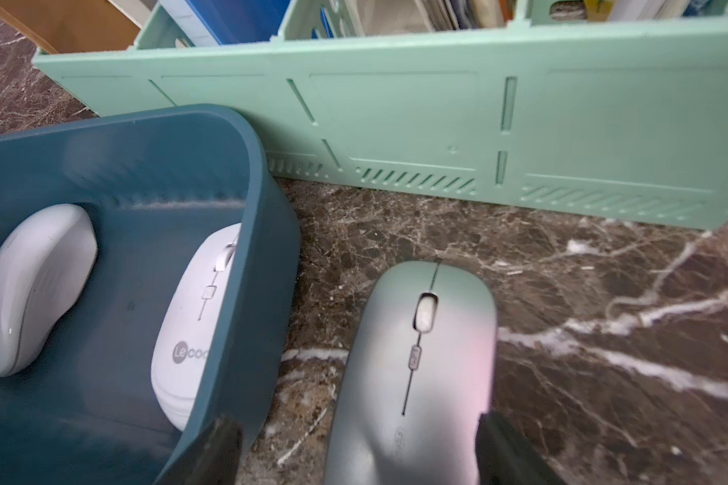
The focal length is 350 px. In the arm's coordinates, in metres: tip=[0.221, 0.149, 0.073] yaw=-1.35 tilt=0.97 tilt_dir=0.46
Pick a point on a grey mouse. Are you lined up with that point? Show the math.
Grey mouse: at (414, 382)
Where the gripper would land, going straight down: (387, 434)
Error right in the image ≈ 0.011 m
Error up in the image ≈ 0.016 m
Image right, in the arm's axes = (cos(yaw), sin(yaw)) = (cos(-1.35), sin(-1.35)) = (0.219, -0.976)
Image up, in the arm's axes = (-sin(yaw), cos(yaw)) = (0.976, 0.219)
Move = error right × image right + error up × image up = 0.011 × (0.219, -0.976) + 0.016 × (0.976, 0.219) = (0.018, -0.007) m
Target = tip + move = (0.221, 0.149) + (0.018, -0.007) = (0.239, 0.142) m
Distance to move = √(0.018² + (-0.007)²) = 0.019 m
Lined up (within 0.02 m)? 0.019 < 0.02, so yes
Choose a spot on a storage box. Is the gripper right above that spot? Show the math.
Storage box: at (19, 452)
Where the gripper would land, going straight down: (387, 434)
Error right in the image ≈ -0.188 m
Error up in the image ≈ -0.011 m
Image right, in the arm's axes = (cos(yaw), sin(yaw)) = (cos(-1.35), sin(-1.35)) = (0.219, -0.976)
Image up, in the arm's axes = (-sin(yaw), cos(yaw)) = (0.976, 0.219)
Move = error right × image right + error up × image up = -0.188 × (0.219, -0.976) + (-0.011) × (0.976, 0.219) = (-0.052, 0.181) m
Target = tip + move = (0.221, 0.149) + (-0.052, 0.181) = (0.169, 0.330) m
Distance to move = √((-0.052)² + 0.181²) = 0.188 m
Lined up (within 0.02 m)? 0.188 ≥ 0.02, so no
